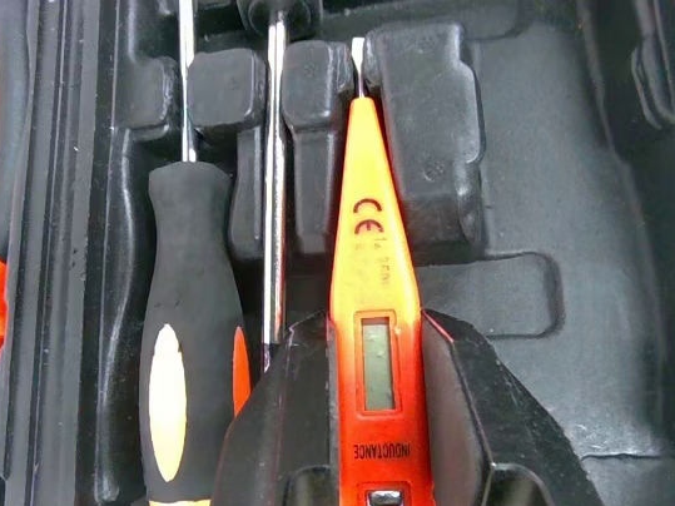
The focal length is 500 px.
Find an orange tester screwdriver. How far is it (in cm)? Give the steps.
Pixel: (375, 251)
Edge pixels: (336, 345), (421, 342)
Size in the image = sqrt((421 - 336)^2 + (345 - 342)^2) = 85 px
Physical size ≈ 1.6 cm
Depth = focal length * physical size / size in the image = 500 * 1.6 / 85 = 9.4 cm
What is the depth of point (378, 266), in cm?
9.5
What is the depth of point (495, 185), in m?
0.115
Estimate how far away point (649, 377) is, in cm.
10.4
